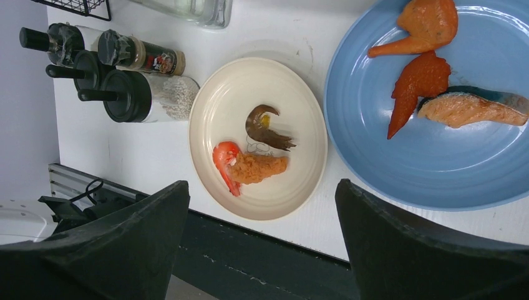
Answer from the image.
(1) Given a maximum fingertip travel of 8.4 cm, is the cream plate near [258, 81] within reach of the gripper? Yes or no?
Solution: no
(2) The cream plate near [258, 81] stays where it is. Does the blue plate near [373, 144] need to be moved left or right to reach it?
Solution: left
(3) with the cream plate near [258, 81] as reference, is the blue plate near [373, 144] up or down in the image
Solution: down
